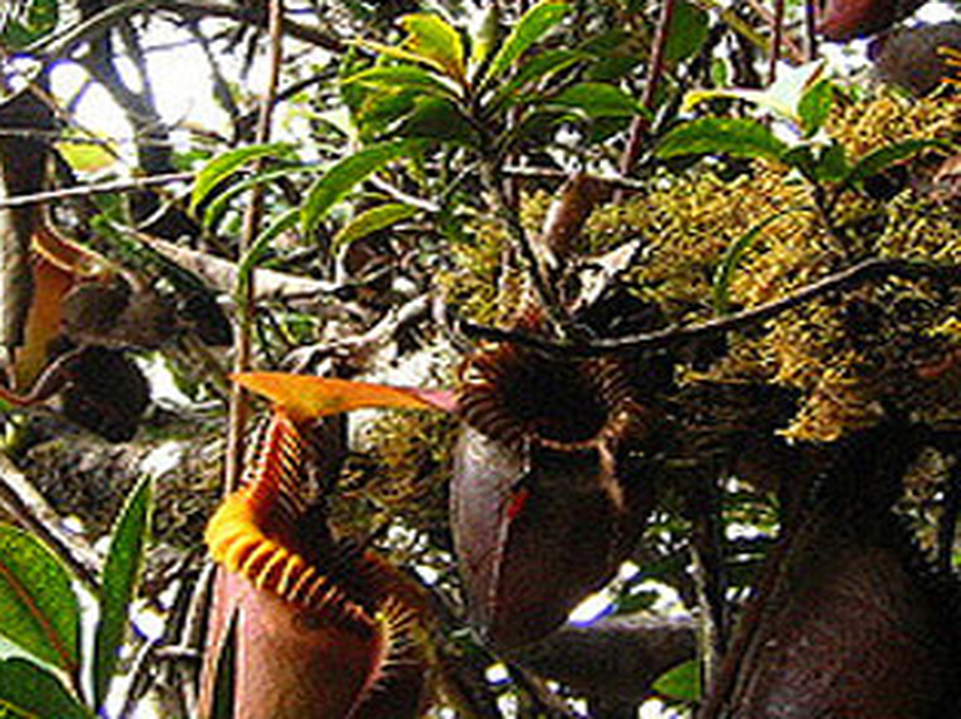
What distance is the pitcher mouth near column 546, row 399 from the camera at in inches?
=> Close to 32.4 inches.
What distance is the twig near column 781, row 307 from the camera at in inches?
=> Close to 29.9 inches.
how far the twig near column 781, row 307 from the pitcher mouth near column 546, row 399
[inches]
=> About 4.2 inches apart.
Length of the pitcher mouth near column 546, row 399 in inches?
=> I'd put the pitcher mouth near column 546, row 399 at 2.7 inches.
